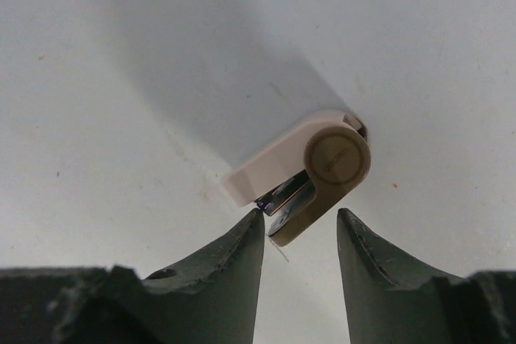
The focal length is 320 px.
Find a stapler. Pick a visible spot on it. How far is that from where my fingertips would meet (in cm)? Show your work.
Where the fingertips would meet: at (299, 215), depth ≈ 14.9 cm
Stapler: at (310, 167), depth ≈ 12.7 cm
Forward = object depth − fingertip depth = 12.7 − 14.9 = -2.2 cm
Right of the fingertips ≈ 0.5 cm
Down from the fingertips ≈ -2.2 cm
Straight-line distance = √(forward² + right² + down²) = √((-2.2)² + 0.5² + (-2.2)²) = 3.2 cm
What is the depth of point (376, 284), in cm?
6.8
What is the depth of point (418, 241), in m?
0.165
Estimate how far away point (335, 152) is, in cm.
12.4
